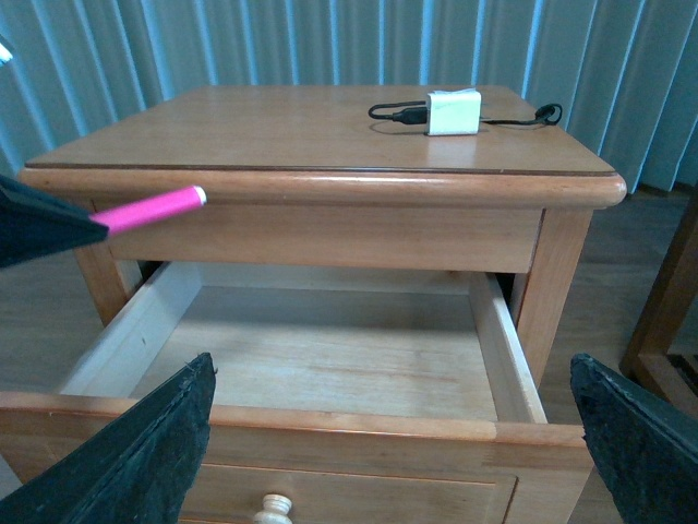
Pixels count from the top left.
[request] What is the distance between the camera and the wooden counter seen at (307,132)? Roughly is fine.
[reply] 429 millimeters
[request] What is the distance between the camera and the round knob seen at (273,507)? Roughly is fine.
[reply] 277 millimeters
[request] What is the distance between the camera and the drawer seen at (326,348)? Roughly is fine.
[reply] 457 millimeters
[request] What is the distance between the camera and the white adaptor seen at (454,111)? Roughly is fine.
[reply] 401 millimeters
[request] What is the distance between the camera and the surface at (86,189)? Roughly is fine.
[reply] 353 millimeters
[request] What is the distance between the camera and the surface at (473,47)? Roughly is fine.
[reply] 1246 millimeters
[request] farther from camera: the surface at (636,435) or the surface at (339,444)?
[reply] the surface at (339,444)
